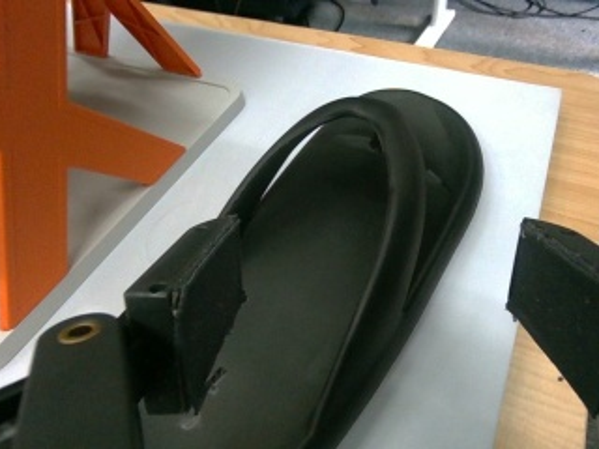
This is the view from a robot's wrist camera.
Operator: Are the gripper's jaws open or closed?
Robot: Open
Operator: Which of these is closer to the viewer: the point at (42, 298) or the point at (577, 315)?
Robot: point at (577, 315)
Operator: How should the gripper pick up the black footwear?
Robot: Close the jaws gently on a strap or the edge of the sole, then lift slowly so it doesn't slip.
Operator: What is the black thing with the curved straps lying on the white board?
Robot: A flip-flop sandal
